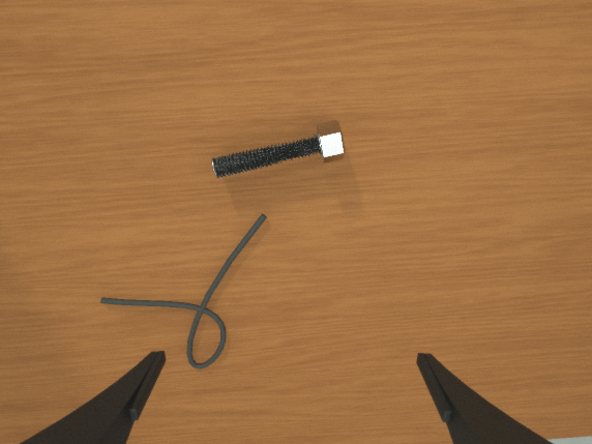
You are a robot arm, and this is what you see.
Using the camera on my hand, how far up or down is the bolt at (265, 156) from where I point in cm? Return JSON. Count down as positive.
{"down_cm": -4.9}
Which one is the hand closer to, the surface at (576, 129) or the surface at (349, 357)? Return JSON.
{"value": "surface at (349, 357)"}
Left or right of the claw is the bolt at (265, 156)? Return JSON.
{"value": "left"}
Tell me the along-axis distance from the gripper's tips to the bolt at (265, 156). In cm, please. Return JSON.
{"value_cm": 16.1}
